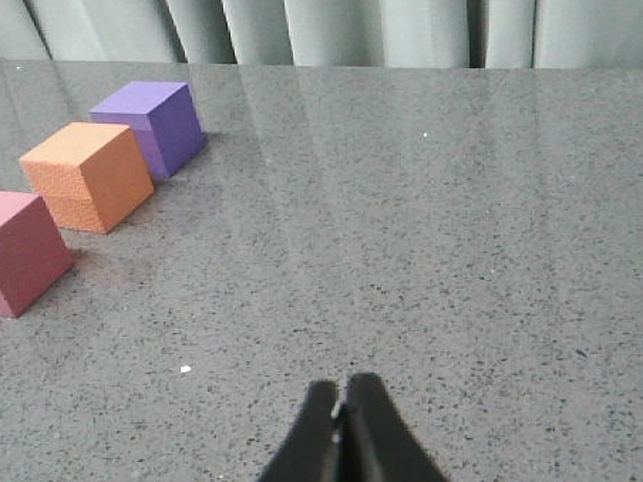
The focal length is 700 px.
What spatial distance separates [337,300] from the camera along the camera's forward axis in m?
0.42

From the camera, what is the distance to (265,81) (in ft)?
2.41

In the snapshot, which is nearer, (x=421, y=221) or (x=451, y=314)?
(x=451, y=314)

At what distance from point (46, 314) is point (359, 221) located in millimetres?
215

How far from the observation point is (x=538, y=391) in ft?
1.11

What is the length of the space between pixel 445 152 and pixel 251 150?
17.1 centimetres

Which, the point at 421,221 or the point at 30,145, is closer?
the point at 421,221

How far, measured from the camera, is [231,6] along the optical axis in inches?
30.76

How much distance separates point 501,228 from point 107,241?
0.28 m

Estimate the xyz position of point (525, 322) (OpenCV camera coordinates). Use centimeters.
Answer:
(11.1, 4.4, 37.8)

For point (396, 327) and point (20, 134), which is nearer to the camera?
point (396, 327)

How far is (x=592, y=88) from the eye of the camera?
592 millimetres

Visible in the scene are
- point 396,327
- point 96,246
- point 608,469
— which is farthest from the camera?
point 96,246

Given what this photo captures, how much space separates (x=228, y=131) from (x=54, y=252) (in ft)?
0.71

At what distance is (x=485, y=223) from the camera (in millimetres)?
459

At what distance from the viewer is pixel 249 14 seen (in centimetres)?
78.9

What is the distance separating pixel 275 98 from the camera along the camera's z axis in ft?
2.27

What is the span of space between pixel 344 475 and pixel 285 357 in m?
0.30

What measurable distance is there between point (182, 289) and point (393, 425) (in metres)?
0.38

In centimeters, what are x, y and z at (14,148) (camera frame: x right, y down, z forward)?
(-29.9, -9.0, 69.8)

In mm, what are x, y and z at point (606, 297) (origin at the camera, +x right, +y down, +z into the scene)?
(157, 31, 382)

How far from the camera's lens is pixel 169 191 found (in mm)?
570

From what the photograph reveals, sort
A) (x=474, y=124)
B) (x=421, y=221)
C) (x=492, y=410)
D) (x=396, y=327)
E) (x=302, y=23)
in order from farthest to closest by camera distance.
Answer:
(x=302, y=23), (x=474, y=124), (x=421, y=221), (x=396, y=327), (x=492, y=410)
